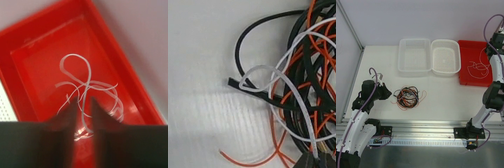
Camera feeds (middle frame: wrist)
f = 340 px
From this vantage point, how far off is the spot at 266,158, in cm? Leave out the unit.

27.5

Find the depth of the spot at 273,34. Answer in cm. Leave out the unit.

28.4

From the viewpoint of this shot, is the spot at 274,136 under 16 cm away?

no

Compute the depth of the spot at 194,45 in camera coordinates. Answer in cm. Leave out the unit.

27.1

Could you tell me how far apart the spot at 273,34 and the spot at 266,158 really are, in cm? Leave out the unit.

10.1

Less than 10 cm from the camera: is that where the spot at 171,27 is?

no

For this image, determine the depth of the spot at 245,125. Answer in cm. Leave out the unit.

27.4

